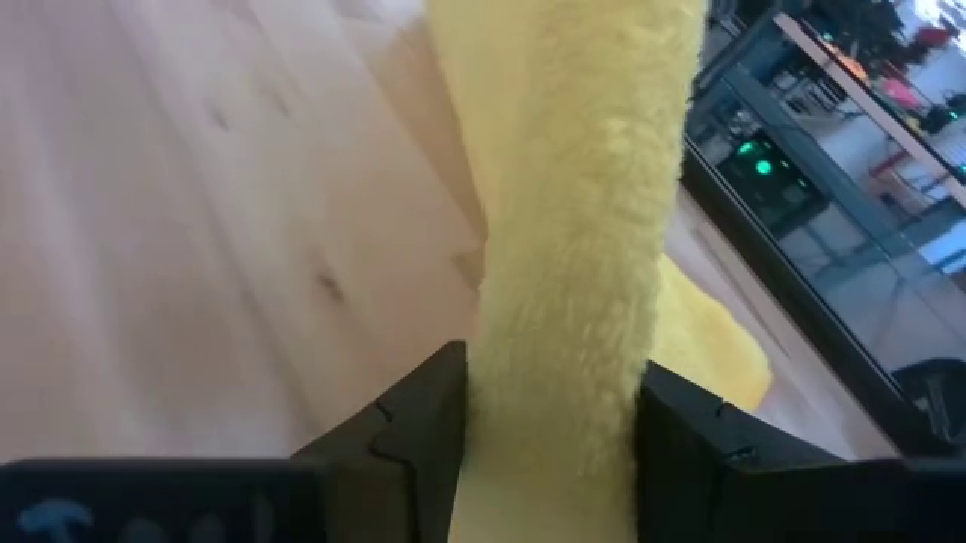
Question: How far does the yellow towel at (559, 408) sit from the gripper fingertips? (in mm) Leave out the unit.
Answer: 27

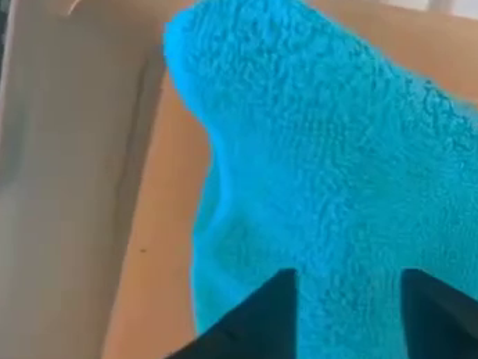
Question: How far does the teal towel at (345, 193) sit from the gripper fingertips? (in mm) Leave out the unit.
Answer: 22

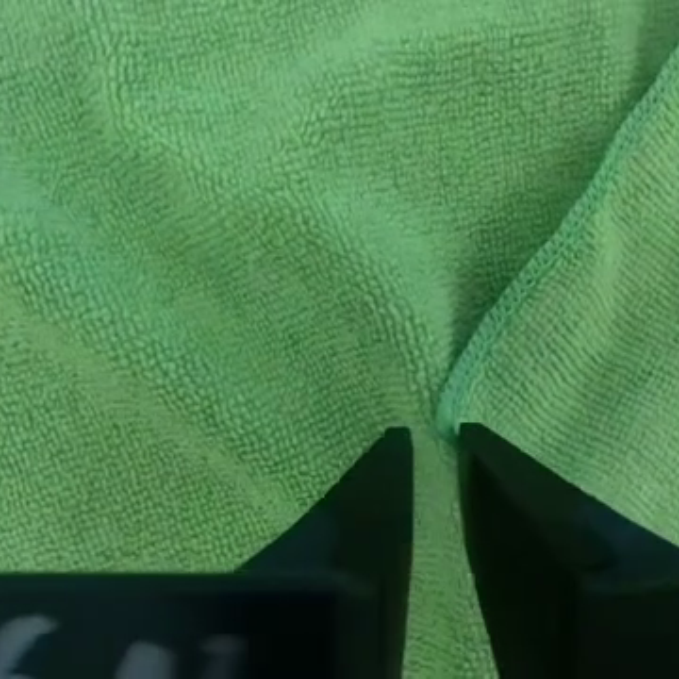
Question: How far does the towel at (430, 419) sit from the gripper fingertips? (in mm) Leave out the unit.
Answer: 25

